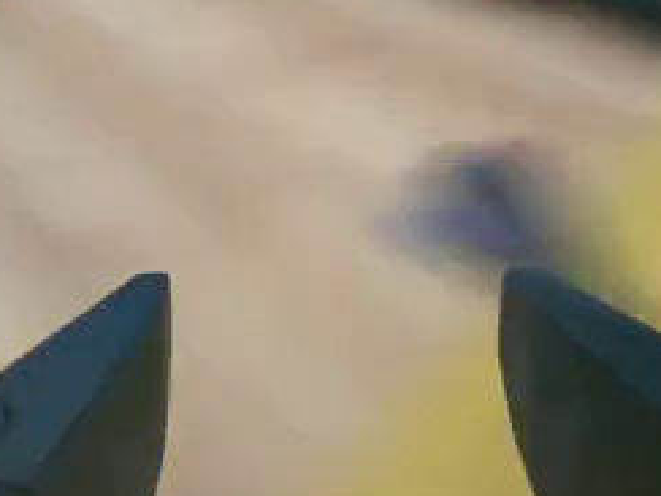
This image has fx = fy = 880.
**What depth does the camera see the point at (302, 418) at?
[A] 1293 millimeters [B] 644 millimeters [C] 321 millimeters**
C

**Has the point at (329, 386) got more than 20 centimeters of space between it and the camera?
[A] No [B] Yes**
B

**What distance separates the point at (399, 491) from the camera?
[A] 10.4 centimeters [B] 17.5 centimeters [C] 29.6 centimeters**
C

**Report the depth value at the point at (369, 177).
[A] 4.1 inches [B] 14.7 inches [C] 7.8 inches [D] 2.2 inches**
B

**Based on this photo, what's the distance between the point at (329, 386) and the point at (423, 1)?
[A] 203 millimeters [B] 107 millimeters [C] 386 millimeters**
A

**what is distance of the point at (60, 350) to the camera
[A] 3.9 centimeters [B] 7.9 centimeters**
B

